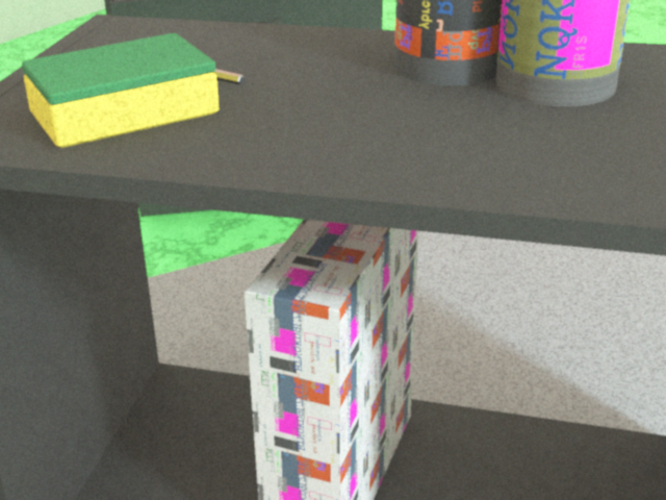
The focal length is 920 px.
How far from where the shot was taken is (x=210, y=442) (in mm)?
722

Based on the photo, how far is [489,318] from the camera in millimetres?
885

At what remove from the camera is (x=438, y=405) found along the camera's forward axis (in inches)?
29.87

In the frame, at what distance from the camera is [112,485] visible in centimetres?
68.2

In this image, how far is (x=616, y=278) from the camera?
0.942 meters

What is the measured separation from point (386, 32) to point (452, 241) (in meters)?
0.434

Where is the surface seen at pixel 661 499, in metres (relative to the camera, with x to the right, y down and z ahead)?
(0.234, 0.178, 0.672)

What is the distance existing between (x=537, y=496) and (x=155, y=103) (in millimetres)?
402

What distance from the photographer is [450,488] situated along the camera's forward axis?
0.681 m

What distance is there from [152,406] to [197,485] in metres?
0.101

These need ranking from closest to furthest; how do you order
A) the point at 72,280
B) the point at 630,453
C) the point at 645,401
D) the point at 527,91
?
the point at 527,91
the point at 72,280
the point at 630,453
the point at 645,401

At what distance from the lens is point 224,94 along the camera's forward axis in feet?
1.698

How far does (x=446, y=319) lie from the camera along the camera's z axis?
0.884 metres

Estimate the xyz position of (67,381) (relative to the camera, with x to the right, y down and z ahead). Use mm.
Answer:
(-186, 92, 638)

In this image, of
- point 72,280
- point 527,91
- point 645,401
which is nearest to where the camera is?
point 527,91

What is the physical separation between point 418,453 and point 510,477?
0.229 feet

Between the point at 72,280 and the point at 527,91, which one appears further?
the point at 72,280

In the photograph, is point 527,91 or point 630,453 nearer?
point 527,91

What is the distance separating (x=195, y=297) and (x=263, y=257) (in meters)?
0.098

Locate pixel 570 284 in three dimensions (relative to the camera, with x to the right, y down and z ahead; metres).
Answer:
(0.237, 0.035, 0.933)

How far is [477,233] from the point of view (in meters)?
0.404

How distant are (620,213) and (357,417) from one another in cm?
24.8

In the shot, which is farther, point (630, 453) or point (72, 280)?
point (630, 453)
